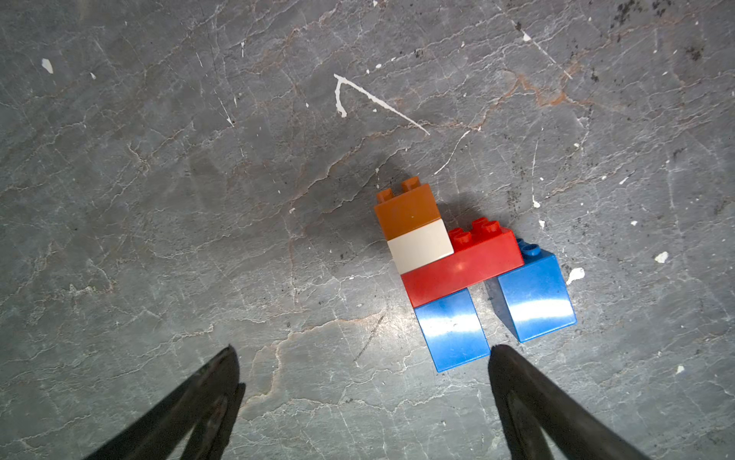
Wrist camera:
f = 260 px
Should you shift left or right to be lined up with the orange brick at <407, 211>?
Right.
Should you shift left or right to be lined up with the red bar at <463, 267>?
Right.
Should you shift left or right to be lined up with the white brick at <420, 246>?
Right.
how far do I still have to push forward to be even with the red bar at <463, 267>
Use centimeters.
~5.0 cm.
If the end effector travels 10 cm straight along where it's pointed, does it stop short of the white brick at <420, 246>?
No.
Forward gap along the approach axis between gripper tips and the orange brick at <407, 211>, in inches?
~2.4 in.
